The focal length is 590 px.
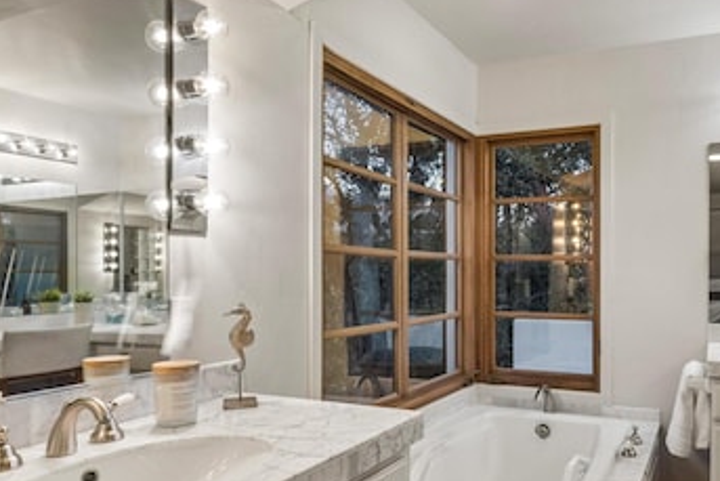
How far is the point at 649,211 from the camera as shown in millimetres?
3011

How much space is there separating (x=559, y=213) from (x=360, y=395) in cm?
162

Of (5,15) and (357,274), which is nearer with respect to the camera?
(5,15)

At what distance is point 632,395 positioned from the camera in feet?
9.65

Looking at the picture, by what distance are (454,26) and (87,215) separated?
2120mm

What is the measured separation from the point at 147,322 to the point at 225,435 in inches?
16.6

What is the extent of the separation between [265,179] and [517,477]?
6.32 ft

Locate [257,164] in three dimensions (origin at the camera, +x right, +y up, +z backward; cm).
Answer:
(-31, 23, -205)

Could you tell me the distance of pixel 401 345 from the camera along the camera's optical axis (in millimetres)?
2817

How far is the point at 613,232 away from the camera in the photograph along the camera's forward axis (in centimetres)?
309

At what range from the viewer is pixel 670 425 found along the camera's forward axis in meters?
2.59

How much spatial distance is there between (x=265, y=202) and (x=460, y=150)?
1785 mm

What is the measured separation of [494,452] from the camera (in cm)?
290

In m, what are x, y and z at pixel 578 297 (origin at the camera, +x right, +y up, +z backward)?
(1.26, -0.32, -3.24)

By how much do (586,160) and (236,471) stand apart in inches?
106

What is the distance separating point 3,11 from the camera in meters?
1.49

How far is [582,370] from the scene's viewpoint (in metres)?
3.20

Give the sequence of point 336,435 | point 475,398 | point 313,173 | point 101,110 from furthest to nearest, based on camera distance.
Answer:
point 475,398 → point 313,173 → point 101,110 → point 336,435

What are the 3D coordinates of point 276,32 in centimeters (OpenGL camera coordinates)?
(-25, 67, -215)

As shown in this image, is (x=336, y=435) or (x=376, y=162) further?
(x=376, y=162)

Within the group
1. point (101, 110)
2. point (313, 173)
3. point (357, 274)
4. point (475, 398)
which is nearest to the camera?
point (101, 110)

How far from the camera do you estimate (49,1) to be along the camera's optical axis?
1580 millimetres
